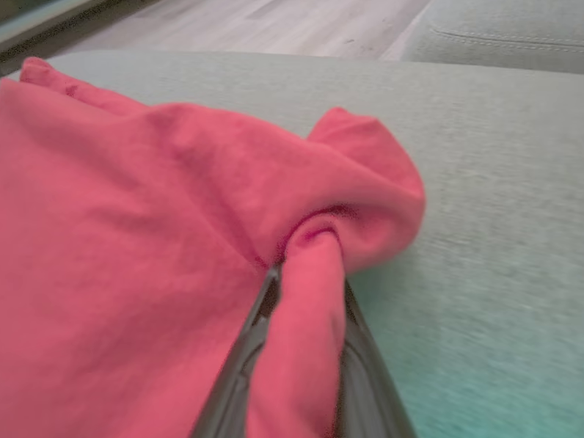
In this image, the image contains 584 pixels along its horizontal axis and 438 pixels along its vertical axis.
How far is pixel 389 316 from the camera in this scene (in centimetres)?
10.4

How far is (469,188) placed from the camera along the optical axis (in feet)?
0.445

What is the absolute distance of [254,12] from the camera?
1.618m

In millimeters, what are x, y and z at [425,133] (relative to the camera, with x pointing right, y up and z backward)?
(62, 40, -169)

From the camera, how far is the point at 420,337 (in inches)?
3.84

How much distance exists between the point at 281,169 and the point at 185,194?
0.095 feet

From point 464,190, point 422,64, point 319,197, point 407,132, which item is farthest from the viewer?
point 422,64

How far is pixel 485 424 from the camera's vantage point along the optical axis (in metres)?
0.080

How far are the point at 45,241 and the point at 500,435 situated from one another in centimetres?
12.6

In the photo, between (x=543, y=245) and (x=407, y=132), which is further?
(x=407, y=132)

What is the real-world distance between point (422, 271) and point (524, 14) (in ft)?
1.170

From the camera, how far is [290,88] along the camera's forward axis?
0.769 ft

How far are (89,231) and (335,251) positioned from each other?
6.5cm

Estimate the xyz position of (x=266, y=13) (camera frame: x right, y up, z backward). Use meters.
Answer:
(-0.106, 0.866, -1.576)

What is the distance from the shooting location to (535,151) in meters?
0.147

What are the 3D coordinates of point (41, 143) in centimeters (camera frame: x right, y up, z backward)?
(-7.9, 2.4, -11.6)

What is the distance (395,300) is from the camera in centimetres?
10.7

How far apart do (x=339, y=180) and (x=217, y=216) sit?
38mm

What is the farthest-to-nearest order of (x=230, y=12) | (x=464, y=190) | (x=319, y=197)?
(x=230, y=12) > (x=464, y=190) > (x=319, y=197)

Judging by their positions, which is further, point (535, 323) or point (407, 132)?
point (407, 132)

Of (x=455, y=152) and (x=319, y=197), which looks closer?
(x=319, y=197)

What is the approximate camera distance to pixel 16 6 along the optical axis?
5.401 ft

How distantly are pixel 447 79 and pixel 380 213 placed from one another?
0.167 meters
